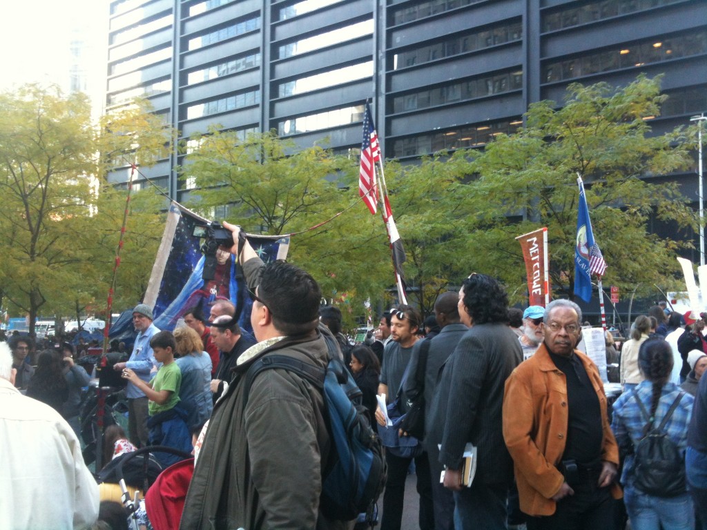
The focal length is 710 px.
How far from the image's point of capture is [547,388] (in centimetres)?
394

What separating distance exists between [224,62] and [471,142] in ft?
83.4

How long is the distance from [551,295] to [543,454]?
2323cm

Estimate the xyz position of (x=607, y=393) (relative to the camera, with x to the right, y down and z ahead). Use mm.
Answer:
(2674, 1357, 7484)

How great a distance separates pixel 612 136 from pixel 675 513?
54.4 feet

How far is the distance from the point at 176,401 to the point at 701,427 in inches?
164

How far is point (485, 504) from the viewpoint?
4203 millimetres

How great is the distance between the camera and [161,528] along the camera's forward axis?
353 cm

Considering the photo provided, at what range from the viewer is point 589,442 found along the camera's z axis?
13.0 feet

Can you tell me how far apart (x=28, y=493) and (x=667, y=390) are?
3.80m

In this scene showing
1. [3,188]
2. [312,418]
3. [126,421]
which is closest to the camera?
[312,418]

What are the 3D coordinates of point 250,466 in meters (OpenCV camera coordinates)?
(-0.36, 0.70, 2.46)

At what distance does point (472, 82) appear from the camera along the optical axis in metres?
49.3

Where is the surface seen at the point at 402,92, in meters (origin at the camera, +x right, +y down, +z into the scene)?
(3.62, -12.67, 52.03)

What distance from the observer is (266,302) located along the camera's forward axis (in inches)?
109

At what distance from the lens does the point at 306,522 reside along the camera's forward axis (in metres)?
2.31

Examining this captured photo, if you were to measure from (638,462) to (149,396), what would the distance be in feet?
12.7

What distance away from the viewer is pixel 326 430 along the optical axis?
2611mm

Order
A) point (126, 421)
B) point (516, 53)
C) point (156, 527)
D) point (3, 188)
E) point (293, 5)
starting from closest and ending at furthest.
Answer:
point (156, 527), point (126, 421), point (3, 188), point (516, 53), point (293, 5)

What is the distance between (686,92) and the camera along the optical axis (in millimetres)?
40531

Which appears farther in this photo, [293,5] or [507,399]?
[293,5]

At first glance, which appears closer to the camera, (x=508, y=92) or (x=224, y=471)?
(x=224, y=471)

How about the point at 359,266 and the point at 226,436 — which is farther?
the point at 359,266
